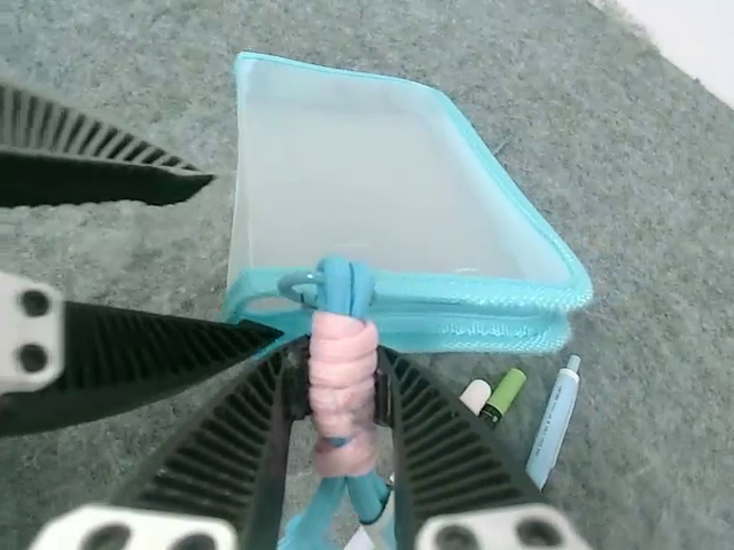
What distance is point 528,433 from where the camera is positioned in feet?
0.85

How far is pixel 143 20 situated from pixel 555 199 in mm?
276

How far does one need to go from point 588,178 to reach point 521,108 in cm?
6.4

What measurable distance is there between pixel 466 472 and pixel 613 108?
0.34 meters

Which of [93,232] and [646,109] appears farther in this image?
[646,109]

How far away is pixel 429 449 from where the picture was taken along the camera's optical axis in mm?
93

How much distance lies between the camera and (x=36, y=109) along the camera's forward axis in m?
0.12

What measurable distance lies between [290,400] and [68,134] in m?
0.08

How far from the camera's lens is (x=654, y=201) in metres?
0.33

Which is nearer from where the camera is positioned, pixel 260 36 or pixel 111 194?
pixel 111 194

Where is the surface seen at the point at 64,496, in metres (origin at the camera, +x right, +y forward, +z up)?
(-0.132, 0.217, -0.093)

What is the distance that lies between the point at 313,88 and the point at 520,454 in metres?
0.23

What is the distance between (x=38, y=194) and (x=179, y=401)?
0.461ft

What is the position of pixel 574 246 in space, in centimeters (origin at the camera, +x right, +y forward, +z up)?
(11.7, 30.9, 1.7)

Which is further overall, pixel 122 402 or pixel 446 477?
pixel 122 402

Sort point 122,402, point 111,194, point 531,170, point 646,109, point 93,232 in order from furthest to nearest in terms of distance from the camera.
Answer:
point 646,109, point 531,170, point 93,232, point 111,194, point 122,402

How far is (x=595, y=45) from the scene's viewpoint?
0.38 meters

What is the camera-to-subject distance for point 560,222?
1.030ft

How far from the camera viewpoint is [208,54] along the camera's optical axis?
1.038 feet

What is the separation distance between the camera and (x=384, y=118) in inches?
11.98

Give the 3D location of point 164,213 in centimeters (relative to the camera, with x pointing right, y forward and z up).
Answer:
(-11.2, 27.2, 3.2)

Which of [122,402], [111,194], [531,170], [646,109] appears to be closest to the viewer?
[122,402]

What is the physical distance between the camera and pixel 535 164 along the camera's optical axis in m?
0.33
